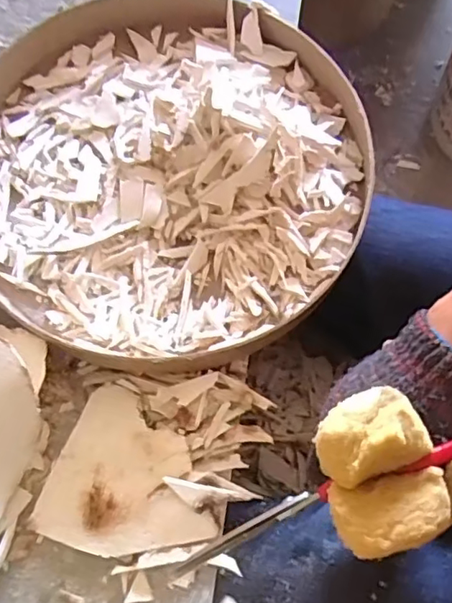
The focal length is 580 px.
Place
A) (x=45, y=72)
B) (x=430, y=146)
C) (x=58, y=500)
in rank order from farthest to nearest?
(x=430, y=146), (x=45, y=72), (x=58, y=500)

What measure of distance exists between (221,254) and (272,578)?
9.30 inches

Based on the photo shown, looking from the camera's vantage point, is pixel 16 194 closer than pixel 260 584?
No

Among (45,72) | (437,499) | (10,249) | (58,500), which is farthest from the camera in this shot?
(45,72)

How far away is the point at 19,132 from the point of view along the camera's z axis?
470 mm

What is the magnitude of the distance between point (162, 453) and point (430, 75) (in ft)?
3.036

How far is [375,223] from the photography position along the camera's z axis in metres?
0.471

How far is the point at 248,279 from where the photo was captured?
0.416 metres

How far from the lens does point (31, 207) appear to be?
44.5cm

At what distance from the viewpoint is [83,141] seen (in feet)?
1.516

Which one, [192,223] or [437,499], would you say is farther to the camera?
[192,223]

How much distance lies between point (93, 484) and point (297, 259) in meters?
0.208

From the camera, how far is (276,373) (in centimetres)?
59.9

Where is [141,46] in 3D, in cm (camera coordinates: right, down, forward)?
(-7.0, -21.4, 49.5)

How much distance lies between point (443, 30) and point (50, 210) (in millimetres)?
935

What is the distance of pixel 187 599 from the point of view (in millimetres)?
380

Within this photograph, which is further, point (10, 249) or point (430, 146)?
point (430, 146)

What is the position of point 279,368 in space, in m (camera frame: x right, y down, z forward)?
(0.056, 0.070, 0.600)

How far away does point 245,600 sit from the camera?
0.409 meters

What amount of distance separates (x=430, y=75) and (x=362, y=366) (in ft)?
2.867

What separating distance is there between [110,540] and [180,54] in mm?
377

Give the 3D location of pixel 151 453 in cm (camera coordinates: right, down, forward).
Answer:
(-5.0, 10.3, 39.4)

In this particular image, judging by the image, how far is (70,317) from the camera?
1.362 ft
